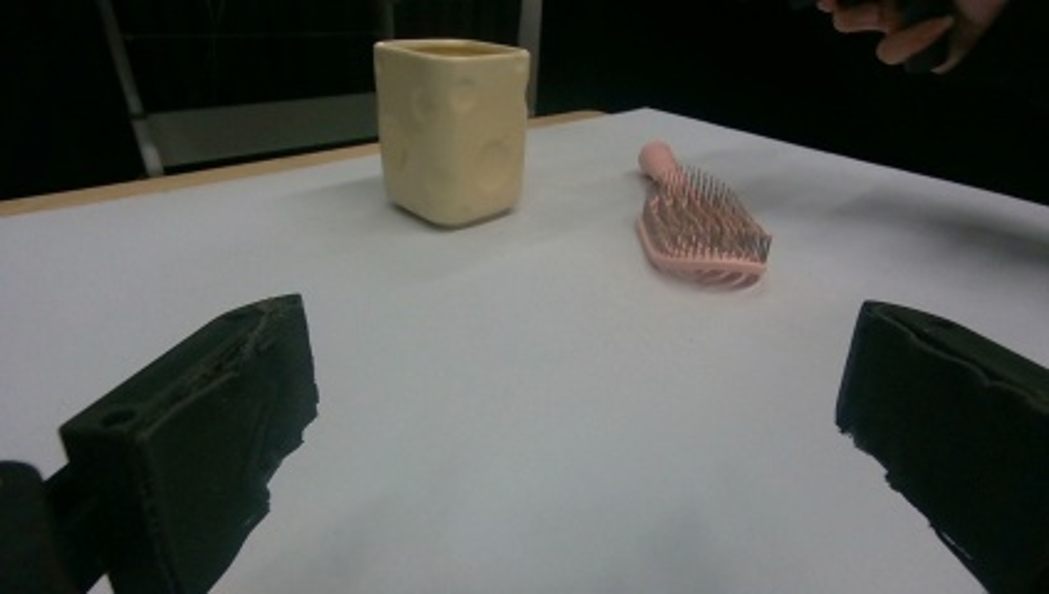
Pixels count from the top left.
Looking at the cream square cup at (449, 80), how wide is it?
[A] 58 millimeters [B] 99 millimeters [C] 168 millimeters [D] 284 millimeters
[B]
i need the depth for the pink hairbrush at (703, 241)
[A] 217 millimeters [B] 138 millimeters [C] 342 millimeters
[C]
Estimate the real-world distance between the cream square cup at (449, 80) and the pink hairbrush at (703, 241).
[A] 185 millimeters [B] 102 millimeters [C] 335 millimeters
[A]
